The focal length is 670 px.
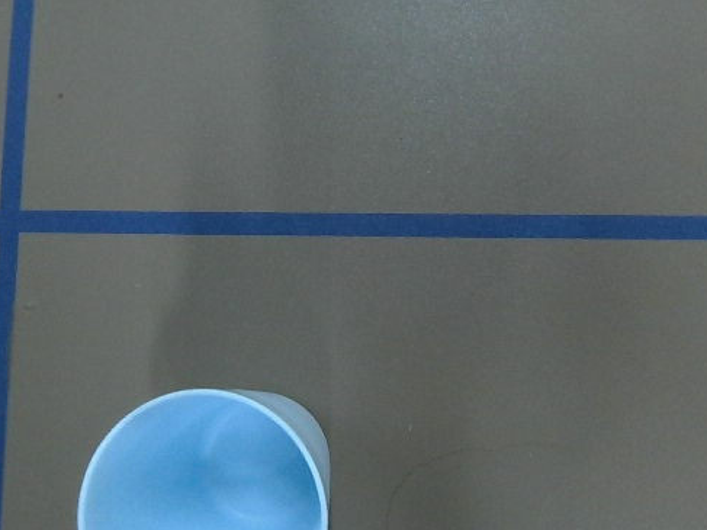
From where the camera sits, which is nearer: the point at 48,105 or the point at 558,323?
the point at 558,323

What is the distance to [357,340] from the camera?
284mm

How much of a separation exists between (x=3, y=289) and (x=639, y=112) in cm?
28.6

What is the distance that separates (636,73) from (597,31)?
24 millimetres

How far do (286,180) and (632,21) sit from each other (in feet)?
0.529

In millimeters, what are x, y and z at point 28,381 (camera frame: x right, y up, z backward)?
(-143, -51, -295)

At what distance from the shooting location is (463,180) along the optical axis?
0.285m

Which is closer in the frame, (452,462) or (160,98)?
(452,462)

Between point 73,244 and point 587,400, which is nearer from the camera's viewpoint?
point 587,400

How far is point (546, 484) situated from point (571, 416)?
3.0 cm

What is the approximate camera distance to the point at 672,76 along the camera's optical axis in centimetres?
28.0

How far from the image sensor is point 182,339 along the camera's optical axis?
29.0 centimetres

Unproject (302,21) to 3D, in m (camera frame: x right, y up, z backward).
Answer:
(-0.022, 0.107, -0.296)

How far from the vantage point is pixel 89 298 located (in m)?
0.295

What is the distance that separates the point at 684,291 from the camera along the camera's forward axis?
0.896ft

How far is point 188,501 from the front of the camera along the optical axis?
264mm

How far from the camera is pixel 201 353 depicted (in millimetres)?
289

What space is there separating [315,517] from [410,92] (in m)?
0.184

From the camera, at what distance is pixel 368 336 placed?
0.283 meters

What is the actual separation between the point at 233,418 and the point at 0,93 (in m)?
0.182

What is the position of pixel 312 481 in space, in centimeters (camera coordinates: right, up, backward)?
(-1.7, -9.0, -27.8)
